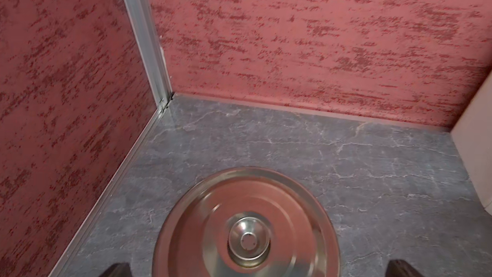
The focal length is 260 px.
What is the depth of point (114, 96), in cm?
50.0
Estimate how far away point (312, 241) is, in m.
0.39
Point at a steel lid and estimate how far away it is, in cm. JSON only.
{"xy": [246, 262], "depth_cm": 36.4}
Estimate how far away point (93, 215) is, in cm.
44.9
